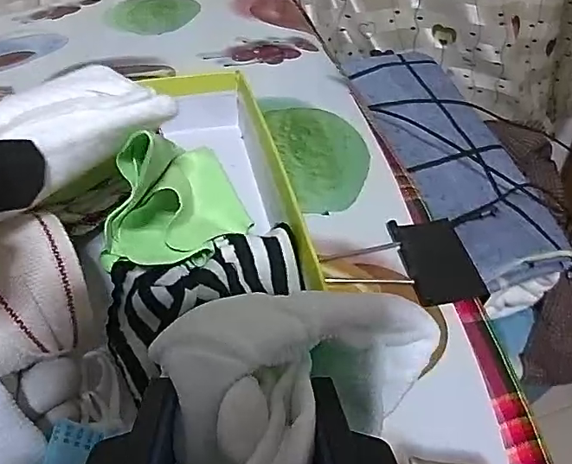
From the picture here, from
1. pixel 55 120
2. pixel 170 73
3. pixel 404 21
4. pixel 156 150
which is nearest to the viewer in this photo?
pixel 55 120

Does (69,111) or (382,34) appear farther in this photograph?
(382,34)

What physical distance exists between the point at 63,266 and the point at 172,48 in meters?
0.276

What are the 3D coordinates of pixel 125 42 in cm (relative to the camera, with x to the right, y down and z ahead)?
(-12.3, -15.0, 38.5)

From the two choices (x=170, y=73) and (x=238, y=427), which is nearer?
(x=238, y=427)

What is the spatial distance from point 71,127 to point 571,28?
81.8cm

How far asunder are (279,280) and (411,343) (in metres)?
0.063

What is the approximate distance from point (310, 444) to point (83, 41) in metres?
0.394

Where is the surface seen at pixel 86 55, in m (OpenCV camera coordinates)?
(-0.149, -0.137, 0.371)

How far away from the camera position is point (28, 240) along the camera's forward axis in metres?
0.132

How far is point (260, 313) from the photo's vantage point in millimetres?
113

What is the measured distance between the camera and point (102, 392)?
14.7cm

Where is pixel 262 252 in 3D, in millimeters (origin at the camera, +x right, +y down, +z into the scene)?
(-8, 7, 182)

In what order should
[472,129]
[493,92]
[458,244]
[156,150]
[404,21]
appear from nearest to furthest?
[156,150]
[458,244]
[472,129]
[404,21]
[493,92]

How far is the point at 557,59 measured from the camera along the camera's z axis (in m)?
0.757

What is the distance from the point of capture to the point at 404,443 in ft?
0.538

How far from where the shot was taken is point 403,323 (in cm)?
12.0

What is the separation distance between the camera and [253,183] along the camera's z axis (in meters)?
0.256

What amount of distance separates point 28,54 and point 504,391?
1.339ft

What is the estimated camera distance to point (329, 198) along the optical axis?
256mm

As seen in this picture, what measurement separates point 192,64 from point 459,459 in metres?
0.298

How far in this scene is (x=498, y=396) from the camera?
178 mm

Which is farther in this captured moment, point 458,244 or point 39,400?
point 458,244
